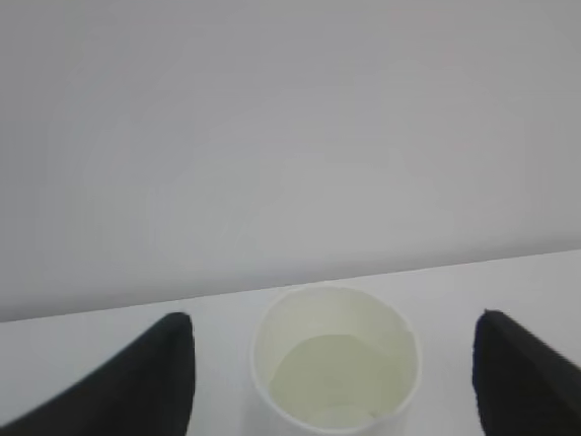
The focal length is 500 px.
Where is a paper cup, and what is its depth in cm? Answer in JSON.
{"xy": [337, 358], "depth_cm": 27.9}
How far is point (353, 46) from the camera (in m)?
0.344
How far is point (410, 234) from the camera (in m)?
0.455
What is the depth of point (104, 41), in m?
0.319
